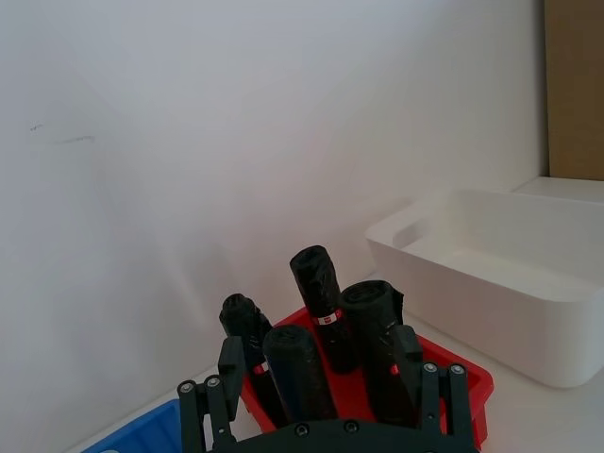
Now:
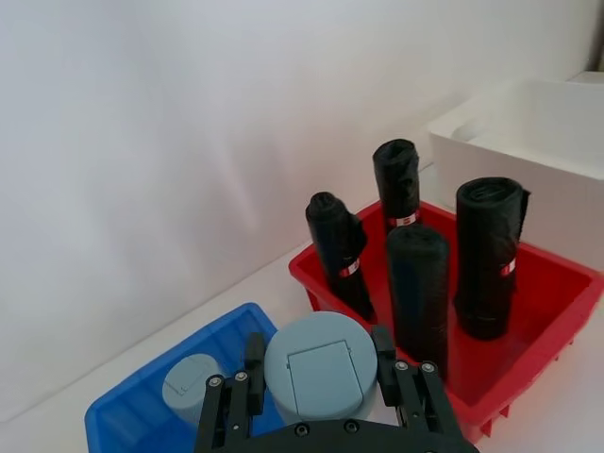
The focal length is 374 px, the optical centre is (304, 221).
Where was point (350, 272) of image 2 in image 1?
[264, 369]
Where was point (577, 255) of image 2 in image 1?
[496, 354]
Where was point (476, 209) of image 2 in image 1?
[351, 310]
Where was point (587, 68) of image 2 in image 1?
[542, 173]
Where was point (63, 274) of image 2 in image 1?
[14, 368]
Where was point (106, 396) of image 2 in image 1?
out of view
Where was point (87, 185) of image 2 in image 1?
[46, 287]
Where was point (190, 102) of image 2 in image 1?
[143, 216]
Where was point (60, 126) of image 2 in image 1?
[28, 238]
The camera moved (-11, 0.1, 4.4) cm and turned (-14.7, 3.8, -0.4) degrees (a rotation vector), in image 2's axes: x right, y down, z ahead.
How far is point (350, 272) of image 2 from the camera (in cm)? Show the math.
Match in image 1: (264, 369)
Lens distortion: small
Corrected for the turn = (264, 369) rotated by (14.7, -3.8, 0.4) degrees = (241, 267)
Shift in x = 241 - 350 = -109 px
Pixels from centre = 241 - 304 = -63 px
Depth = (focal length * move right - pixels from centre * move ahead) / shift = (374 * (-11) - (-63) * 4.4) / (-109) = (-4114 - (-277.2)) / (-109) = -3836.8 / (-109) = 35.2 cm
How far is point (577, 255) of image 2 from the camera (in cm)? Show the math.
Match in image 1: (496, 354)
Lens distortion: small
Corrected for the turn = (496, 354) rotated by (14.7, -3.8, 0.4) degrees = (456, 252)
Shift in x = 456 - 577 = -121 px
Pixels from centre = 456 - 304 = 152 px
Depth = (focal length * move right - pixels from centre * move ahead) / shift = (374 * (-11) - 152 * 4.4) / (-121) = (-4114 - 668.8) / (-121) = -4782.8 / (-121) = 39.5 cm
